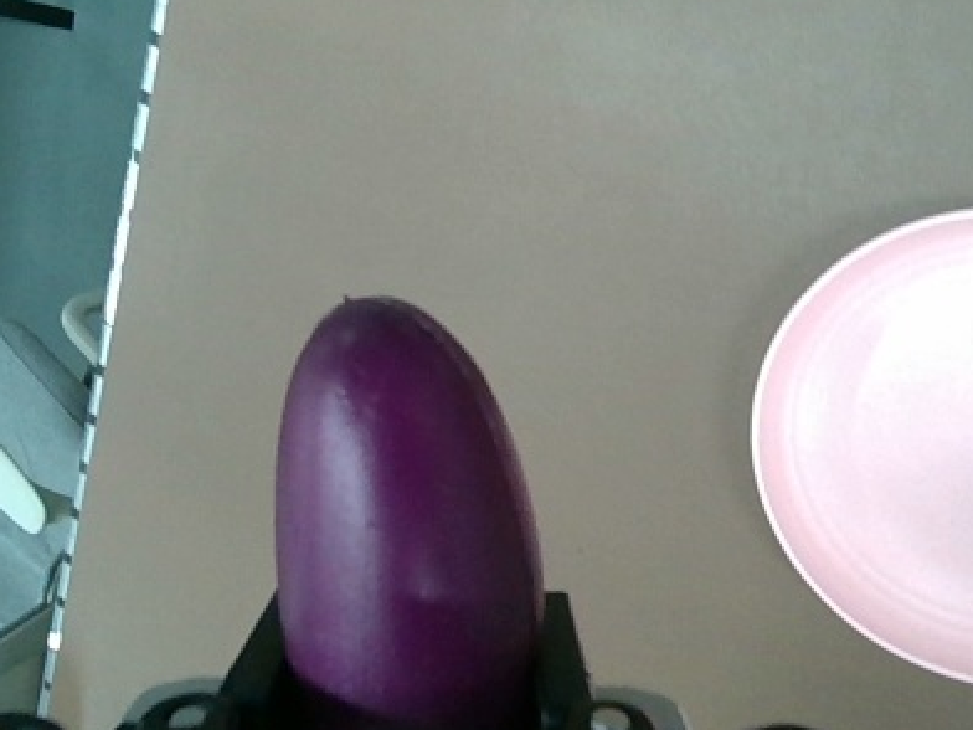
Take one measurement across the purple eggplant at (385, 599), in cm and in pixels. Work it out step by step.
Real size ≈ 3.5 cm
Opposite edges: (279, 599), (542, 599)
Size in the image = 542 − 279 = 263 px
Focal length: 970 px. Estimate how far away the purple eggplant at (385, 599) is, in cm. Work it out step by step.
Depth = focal length × real size / size in the image = 970 × 3.5 / 263 = 12.9 cm
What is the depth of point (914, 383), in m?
0.415
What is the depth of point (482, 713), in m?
0.122
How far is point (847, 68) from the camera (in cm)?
42.5
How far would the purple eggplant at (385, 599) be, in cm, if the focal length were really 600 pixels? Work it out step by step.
Depth = focal length × real size / size in the image = 600 × 3.5 / 263 = 8.0 cm
